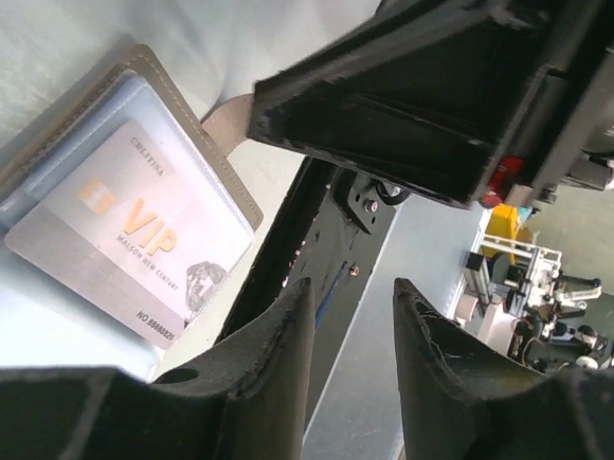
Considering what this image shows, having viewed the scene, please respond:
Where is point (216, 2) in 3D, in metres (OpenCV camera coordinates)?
(-0.035, -0.091, 0.186)

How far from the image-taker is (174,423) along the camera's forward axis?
0.046 m

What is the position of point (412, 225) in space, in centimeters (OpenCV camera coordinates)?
(10.8, -0.4, 45.4)

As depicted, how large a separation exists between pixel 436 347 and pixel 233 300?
7.00 inches

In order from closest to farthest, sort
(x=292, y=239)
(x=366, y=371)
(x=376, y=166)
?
(x=376, y=166)
(x=292, y=239)
(x=366, y=371)

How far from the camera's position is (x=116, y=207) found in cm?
16.4

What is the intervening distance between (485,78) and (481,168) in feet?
0.094

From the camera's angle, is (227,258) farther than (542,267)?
No

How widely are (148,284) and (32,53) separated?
0.087 meters

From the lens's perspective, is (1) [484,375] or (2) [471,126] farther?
(2) [471,126]

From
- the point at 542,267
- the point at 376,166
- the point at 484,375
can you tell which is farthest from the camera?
the point at 542,267

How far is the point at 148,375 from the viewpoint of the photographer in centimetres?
19.9

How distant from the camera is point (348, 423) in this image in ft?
1.474

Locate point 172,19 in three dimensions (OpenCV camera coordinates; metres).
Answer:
(-0.049, -0.077, 0.172)

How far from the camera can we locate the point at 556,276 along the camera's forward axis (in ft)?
7.277

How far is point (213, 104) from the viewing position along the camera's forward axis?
19.9 centimetres

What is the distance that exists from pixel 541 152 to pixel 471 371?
9.8 cm

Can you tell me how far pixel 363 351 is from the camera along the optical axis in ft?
1.425

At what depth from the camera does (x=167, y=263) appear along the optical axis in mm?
188

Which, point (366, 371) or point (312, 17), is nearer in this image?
point (312, 17)

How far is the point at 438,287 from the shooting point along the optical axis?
62.6 cm

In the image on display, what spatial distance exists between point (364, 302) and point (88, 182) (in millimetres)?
287

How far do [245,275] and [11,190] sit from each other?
0.129m
